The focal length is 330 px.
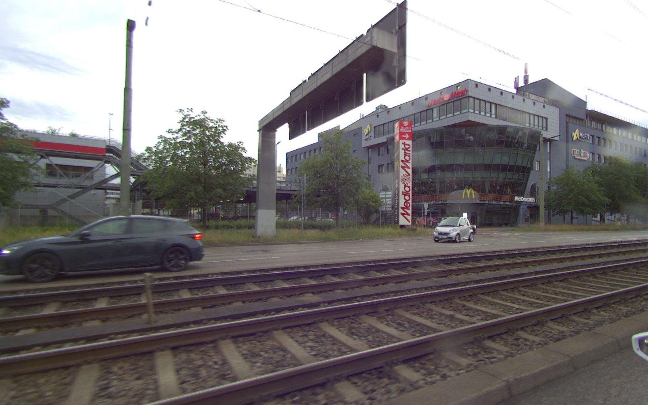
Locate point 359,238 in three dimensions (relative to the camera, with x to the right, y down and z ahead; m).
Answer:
(2.13, 2.08, 21.56)

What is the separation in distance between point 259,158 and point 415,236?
11883mm

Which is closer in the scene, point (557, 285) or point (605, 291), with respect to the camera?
point (605, 291)

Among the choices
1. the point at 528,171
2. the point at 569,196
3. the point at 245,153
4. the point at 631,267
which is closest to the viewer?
the point at 631,267

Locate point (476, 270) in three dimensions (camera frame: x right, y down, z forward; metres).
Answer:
(3.77, 1.58, 8.34)

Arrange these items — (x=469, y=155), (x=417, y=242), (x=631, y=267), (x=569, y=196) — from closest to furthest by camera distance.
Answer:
(x=631, y=267)
(x=417, y=242)
(x=569, y=196)
(x=469, y=155)

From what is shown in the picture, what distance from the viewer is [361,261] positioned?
9620 millimetres

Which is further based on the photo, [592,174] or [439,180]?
[439,180]

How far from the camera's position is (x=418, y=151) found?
55578mm

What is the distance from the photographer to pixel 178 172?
66.7 feet

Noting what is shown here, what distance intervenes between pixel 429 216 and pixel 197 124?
35301 millimetres

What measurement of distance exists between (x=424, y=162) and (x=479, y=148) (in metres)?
8.52

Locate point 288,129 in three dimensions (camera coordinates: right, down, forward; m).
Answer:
(-2.26, -4.27, 19.56)

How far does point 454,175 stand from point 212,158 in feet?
139

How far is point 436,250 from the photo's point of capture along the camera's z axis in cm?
1293

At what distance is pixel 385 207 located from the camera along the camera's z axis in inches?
1460

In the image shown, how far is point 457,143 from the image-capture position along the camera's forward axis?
52.6 meters

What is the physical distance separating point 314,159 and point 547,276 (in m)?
21.8

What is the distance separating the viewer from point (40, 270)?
827cm

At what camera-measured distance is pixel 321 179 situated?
2512cm

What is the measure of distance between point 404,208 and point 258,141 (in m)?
15.0

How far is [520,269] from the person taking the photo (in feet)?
27.0
